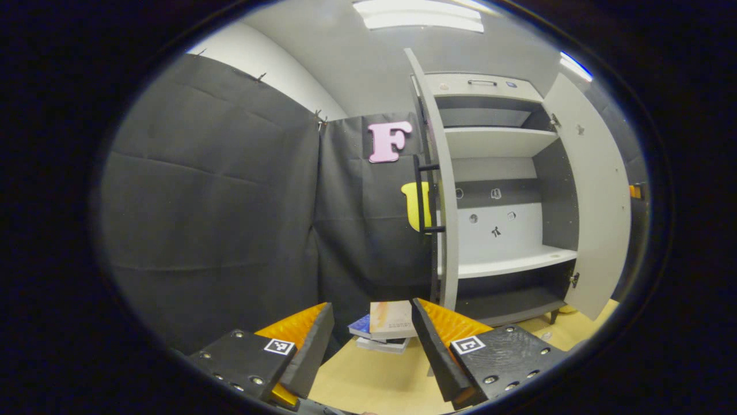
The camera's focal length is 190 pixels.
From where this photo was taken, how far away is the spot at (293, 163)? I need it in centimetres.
Approximately 103.5 cm.
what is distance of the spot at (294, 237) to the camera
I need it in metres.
Approximately 0.965 m.
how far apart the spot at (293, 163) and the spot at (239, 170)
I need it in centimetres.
Approximately 38.2 cm.
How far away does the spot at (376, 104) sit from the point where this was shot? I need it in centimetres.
Approximately 290.9 cm.
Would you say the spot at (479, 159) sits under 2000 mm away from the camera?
Yes.
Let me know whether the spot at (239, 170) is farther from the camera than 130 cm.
No.
